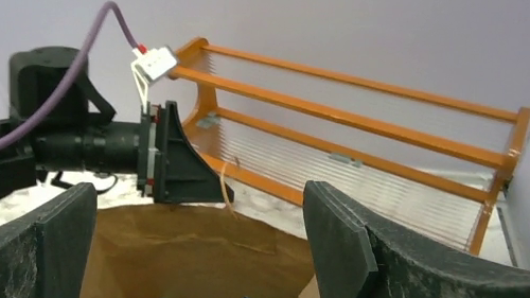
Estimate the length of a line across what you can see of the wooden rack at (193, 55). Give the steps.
Actual span ~ 48.9 cm
Edges: (190, 114), (505, 182)
Apparent span = sqrt((505 - 190)**2 + (182 - 114)**2) = 322 px
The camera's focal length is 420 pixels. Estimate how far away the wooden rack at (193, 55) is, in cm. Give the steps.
Distance from the camera = focal length * actual span / apparent span = 420 * 48.9 / 322 = 63.8 cm
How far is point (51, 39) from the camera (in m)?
0.901
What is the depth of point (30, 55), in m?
0.364
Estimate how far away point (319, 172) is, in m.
0.651
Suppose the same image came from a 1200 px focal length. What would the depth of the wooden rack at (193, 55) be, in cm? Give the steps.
Distance from the camera = focal length * actual span / apparent span = 1200 * 48.9 / 322 = 182.2 cm
